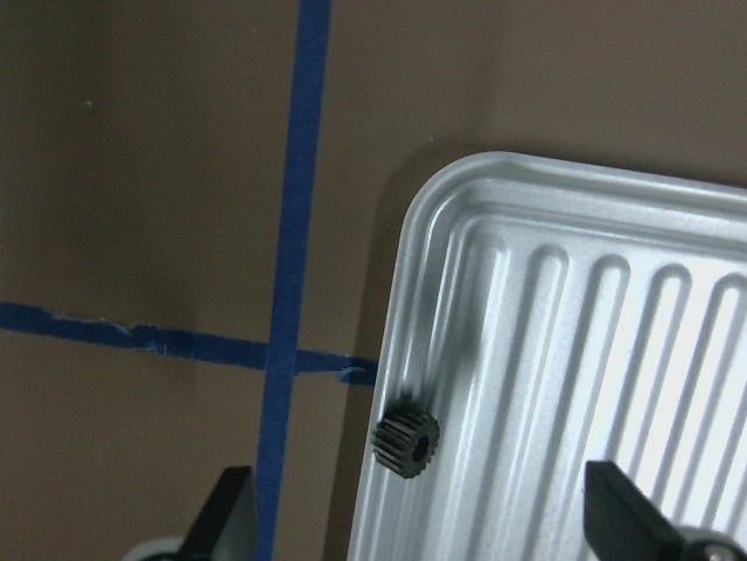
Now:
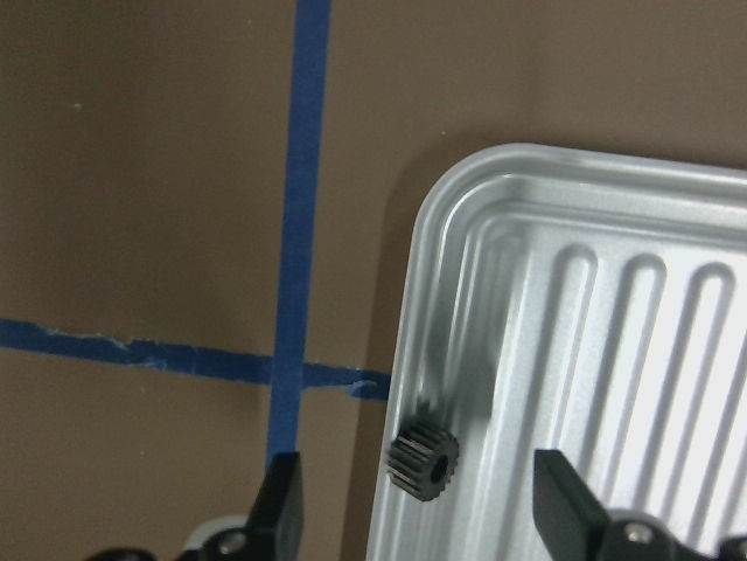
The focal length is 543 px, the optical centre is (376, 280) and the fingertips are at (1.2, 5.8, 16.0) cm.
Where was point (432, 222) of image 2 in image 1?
[419, 221]
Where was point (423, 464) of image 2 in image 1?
[406, 444]
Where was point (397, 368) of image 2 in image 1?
[384, 356]
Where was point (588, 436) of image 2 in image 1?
[558, 421]
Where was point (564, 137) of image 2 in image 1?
[540, 146]
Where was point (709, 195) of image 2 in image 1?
[669, 203]
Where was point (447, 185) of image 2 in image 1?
[434, 187]
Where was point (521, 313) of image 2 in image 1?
[498, 307]
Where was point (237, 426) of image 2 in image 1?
[232, 410]
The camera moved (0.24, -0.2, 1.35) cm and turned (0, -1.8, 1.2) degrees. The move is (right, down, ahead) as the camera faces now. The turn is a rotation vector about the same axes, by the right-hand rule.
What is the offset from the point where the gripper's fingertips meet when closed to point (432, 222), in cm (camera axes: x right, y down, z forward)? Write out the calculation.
Same point in image 1: (419, 221)
Lens distortion: small
With the camera's turn undone = (419, 221) rotated by (0, 1.8, -1.2) degrees = (435, 220)
Shift in x = 435 − 432 = 3 px, too small to triangulate
Depth by eye ≈ 15.5 cm
Right of the camera = (x − centre x) × depth ÷ focal length = (432 − 376) × 15.5 ÷ 543 = 1.6 cm
Down from the camera = (y − centre y) × depth ÷ focal length = (222 − 280) × 15.5 ÷ 543 = -1.7 cm
Offset = (right, down, depth) − fingertips = (1.6, -1.7, 15.5) − (1.2, 5.8, 16.0) = (0.4, -7.5, -0.5) cm
Would the fingertips close on that exact spot? no
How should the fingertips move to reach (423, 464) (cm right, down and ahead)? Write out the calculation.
Same point in image 1: (406, 444)
Lens distortion: small
With the camera's turn undone = (406, 444) rotated by (0, 1.8, -1.2) degrees = (427, 444)
Shift in y = 444 − 464 = -20 px
Pixels from centre = 444 − 280 = 164 px
Depth = (focal length × move down − pixels from centre × move ahead) ÷ shift = (543 × (-0.2) − 164 × 1.35) ÷ (-20) = (-108.6 − 221.4) ÷ (-20) = -330 ÷ (-20) = 16.5 cm
Right of the camera = (x − centre x) × depth ÷ focal length = (423 − 376) × 16.5 ÷ 543 = 1.4 cm
Down from the camera = (y − centre y) × depth ÷ focal length = (464 − 280) × 16.5 ÷ 543 = 5.6 cm
Offset = (right, down, depth) − fingertips = (1.4, 5.6, 16.5) − (1.2, 5.8, 16.0) = (0.2, -0.2, 0.5) cm
Would the fingertips close on that exact spot? maybe
